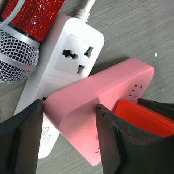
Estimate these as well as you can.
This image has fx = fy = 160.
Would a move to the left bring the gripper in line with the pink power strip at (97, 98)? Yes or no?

No.

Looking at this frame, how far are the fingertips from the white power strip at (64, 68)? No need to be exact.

4cm.

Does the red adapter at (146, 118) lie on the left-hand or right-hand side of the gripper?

Right.

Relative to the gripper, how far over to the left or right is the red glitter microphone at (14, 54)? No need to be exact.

Left 5cm.

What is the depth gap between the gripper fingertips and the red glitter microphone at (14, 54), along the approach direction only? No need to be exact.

2cm.

